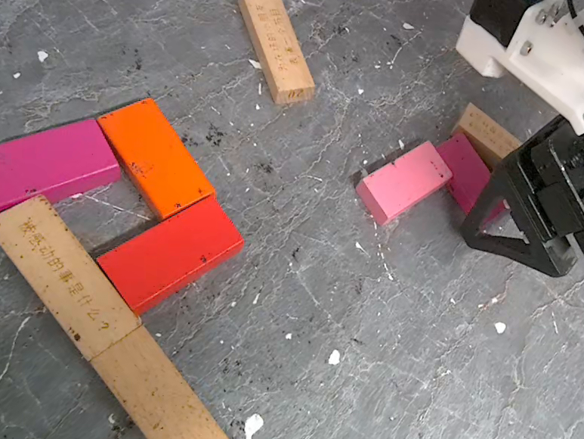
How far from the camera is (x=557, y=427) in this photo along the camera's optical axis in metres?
0.288

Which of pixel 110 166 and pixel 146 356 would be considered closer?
pixel 146 356

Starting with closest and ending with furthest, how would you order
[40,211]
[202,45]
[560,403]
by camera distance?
[40,211]
[560,403]
[202,45]

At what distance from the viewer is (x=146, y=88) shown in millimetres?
325

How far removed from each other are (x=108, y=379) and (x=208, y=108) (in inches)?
5.97

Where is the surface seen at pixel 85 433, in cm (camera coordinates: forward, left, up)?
(25.5, 8.5, -8.8)

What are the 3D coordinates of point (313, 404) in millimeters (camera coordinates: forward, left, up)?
(273, -13, -91)

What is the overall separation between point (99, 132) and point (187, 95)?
57mm

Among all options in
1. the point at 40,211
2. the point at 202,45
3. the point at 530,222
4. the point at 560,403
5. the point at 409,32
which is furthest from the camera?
the point at 409,32

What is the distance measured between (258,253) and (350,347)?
7.1cm

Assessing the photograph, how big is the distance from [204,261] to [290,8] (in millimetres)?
187

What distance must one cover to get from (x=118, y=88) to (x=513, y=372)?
0.280 m

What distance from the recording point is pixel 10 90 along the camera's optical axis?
12.18 inches

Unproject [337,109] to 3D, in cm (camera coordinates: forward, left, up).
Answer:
(34.6, -3.3, 6.9)

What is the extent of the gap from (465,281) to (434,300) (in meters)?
0.027

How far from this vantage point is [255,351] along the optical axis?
0.278 metres

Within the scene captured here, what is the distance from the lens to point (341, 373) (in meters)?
0.281

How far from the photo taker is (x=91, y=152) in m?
0.288

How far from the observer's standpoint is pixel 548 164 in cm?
23.0

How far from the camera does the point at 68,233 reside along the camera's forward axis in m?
0.271

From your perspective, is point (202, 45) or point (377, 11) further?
point (377, 11)

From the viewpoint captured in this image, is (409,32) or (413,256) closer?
(413,256)

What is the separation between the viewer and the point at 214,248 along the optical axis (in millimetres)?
279
